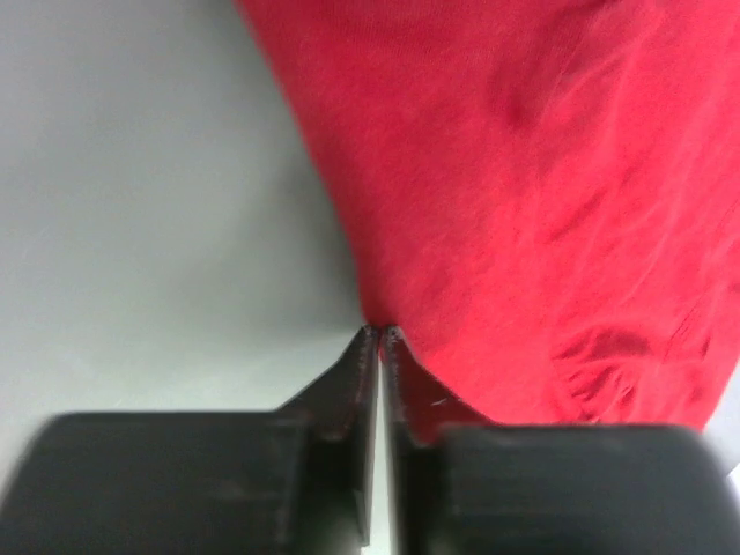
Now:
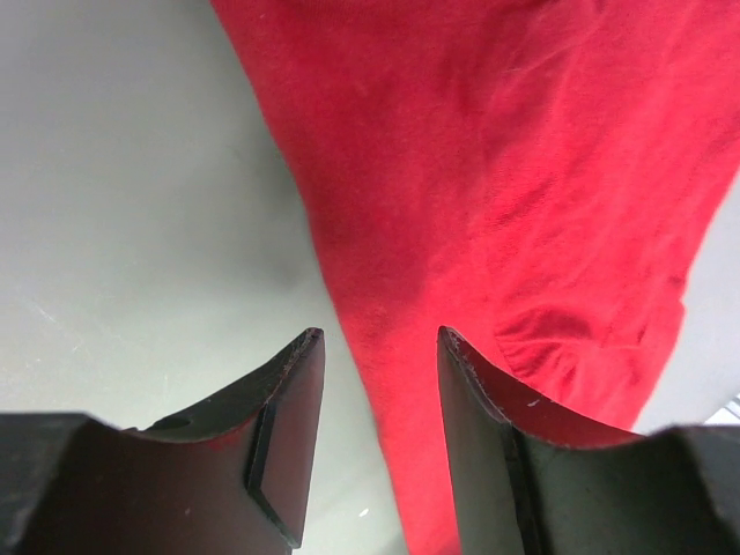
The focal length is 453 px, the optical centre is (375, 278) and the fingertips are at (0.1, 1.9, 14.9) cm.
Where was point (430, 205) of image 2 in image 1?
[482, 226]
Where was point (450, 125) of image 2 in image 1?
[502, 141]
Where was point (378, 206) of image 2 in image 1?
[428, 233]
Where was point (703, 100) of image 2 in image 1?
out of view
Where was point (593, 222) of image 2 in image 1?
[650, 233]
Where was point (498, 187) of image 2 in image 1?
[552, 202]
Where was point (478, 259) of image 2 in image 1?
[530, 280]
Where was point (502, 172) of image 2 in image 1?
[555, 186]
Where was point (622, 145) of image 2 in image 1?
[679, 150]
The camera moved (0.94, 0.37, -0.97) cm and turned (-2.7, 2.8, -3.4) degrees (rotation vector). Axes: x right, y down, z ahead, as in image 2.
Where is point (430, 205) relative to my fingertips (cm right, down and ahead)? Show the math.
Same point in image 1: (482, 226)
Lens distortion: small
With the camera's turn undone = (482, 226) rotated by (2.7, -2.8, 3.4) degrees = (463, 211)
Shift in x = 463 − 430 = 33 px
Pixels from centre = 463 − 375 = 88 px
Depth = (focal length × move right − pixels from centre × move ahead) / shift = (453 × 0.94 − 88 × (-0.97)) / 33 = (425.82 − (-85.36)) / 33 = 511.18 / 33 = 15.5 cm
Right of the camera = (x − centre x) × depth / focal length = (430 − 375) × 15.5 / 453 = 1.9 cm
Down from the camera = (y − centre y) × depth / focal length = (205 − 278) × 15.5 / 453 = -2.5 cm
From the fingertips = (right, down, depth) − fingertips = (1.9, -2.5, 15.5) − (0.1, 1.9, 14.9) = (1.8, -4.4, 0.6) cm
Between the fingers? no
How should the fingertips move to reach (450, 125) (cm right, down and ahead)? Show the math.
Same point in image 1: (502, 141)
Lens distortion: small
With the camera's turn undone = (502, 141) rotated by (2.7, -2.8, 3.4) degrees = (489, 126)
Shift in x = 489 − 450 = 39 px
Pixels from centre = 489 − 375 = 114 px
Depth = (focal length × move right − pixels from centre × move ahead) / shift = (453 × 0.94 − 114 × (-0.97)) / 39 = (425.82 − (-110.58)) / 39 = 536.4 / 39 = 13.8 cm
Right of the camera = (x − centre x) × depth / focal length = (450 − 375) × 13.8 / 453 = 2.3 cm
Down from the camera = (y − centre y) × depth / focal length = (125 − 278) × 13.8 / 453 = -4.7 cm
From the fingertips = (right, down, depth) − fingertips = (2.3, -4.7, 13.8) − (0.1, 1.9, 14.9) = (2.2, -6.6, -1.1) cm
Between the fingers? no
